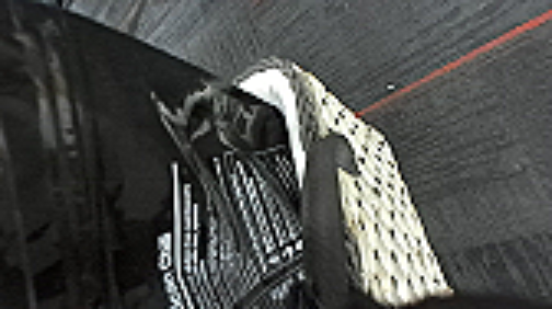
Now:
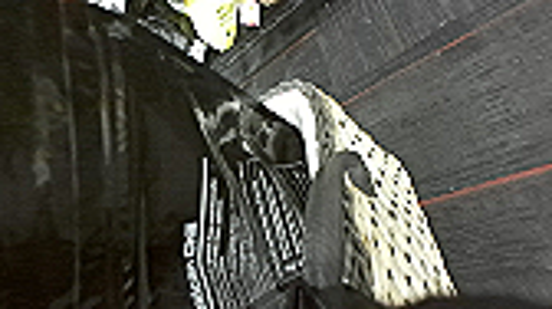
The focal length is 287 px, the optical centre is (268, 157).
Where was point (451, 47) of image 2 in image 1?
out of view
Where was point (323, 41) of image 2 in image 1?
out of view
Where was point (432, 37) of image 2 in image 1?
out of view
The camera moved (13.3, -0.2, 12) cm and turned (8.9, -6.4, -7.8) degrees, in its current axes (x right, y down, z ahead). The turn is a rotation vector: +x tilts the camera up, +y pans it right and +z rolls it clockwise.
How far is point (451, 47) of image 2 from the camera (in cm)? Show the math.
Same point in image 1: out of view, so can't triangulate
Estimated depth ≈ 64.9 cm
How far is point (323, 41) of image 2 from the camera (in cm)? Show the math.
Same point in image 1: out of view, so can't triangulate
Estimated depth ≈ 89.5 cm
